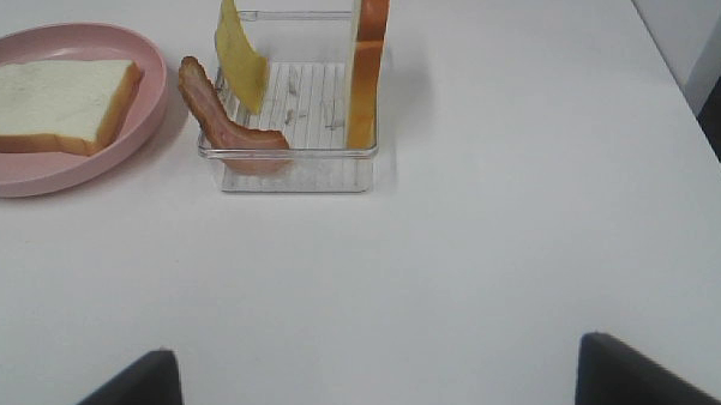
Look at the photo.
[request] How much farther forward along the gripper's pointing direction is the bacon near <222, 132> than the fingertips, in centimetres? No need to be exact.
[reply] 35
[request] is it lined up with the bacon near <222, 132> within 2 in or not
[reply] No.
